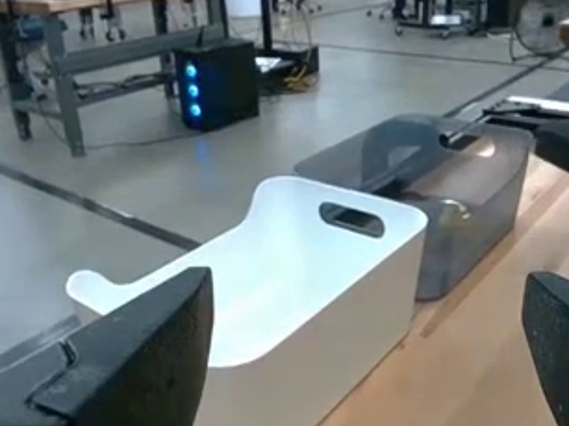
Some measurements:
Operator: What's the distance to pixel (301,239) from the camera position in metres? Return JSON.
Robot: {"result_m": 0.46}
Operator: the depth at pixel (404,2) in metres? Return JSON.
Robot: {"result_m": 5.82}
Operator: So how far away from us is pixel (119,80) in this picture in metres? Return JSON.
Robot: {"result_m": 4.15}
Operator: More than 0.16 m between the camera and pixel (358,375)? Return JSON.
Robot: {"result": true}
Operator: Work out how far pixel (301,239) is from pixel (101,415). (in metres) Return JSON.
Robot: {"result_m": 0.39}
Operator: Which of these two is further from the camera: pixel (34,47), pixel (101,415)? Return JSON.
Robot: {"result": "pixel (34,47)"}
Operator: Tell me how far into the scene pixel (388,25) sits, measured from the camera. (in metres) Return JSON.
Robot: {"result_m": 6.08}
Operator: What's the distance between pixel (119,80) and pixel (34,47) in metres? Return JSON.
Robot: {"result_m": 0.65}
